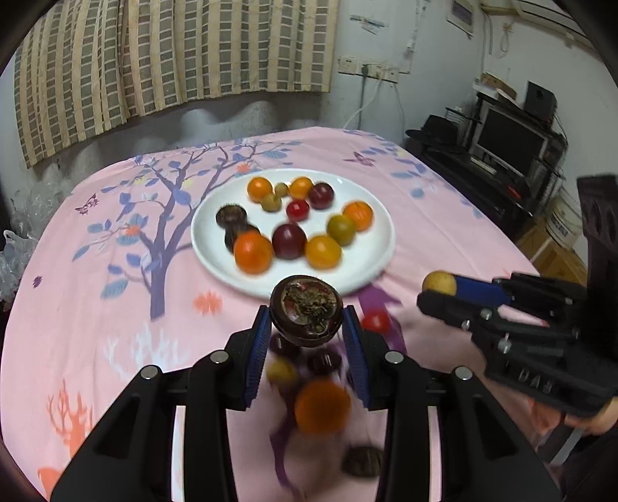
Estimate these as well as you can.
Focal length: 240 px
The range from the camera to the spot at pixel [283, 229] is twenty-six centimetres.
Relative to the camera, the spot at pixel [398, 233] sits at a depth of thirty-three centimetres.
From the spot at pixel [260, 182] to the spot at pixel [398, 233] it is twenty-two centimetres.
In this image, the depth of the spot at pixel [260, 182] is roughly thirty-four centimetres.
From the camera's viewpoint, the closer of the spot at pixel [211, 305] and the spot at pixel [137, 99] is the spot at pixel [211, 305].
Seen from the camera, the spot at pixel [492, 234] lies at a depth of thirty-three centimetres.
